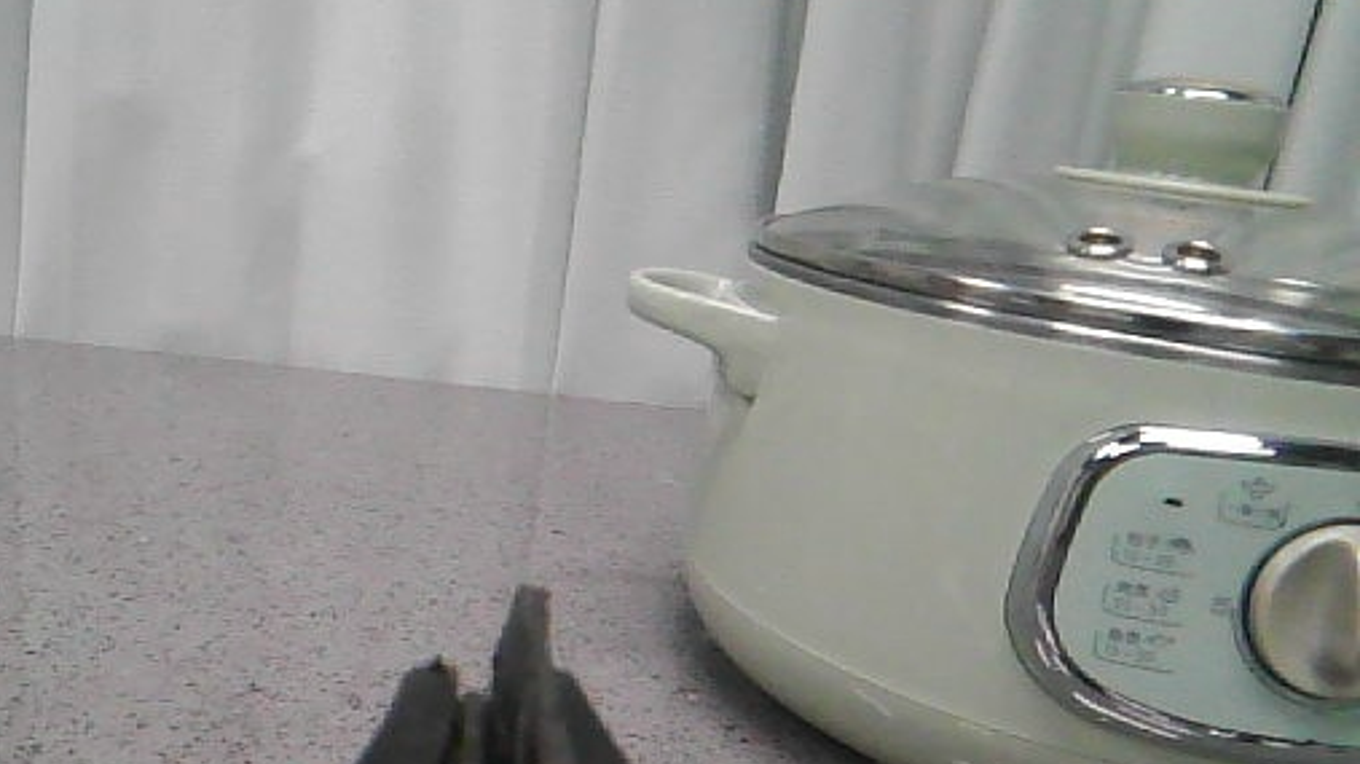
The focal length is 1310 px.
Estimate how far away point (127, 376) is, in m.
0.711
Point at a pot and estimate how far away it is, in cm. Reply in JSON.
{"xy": [1028, 502], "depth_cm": 30.5}
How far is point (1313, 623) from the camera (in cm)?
28.1
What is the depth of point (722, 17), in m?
0.733
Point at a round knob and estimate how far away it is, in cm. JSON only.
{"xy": [1302, 601], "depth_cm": 28.1}
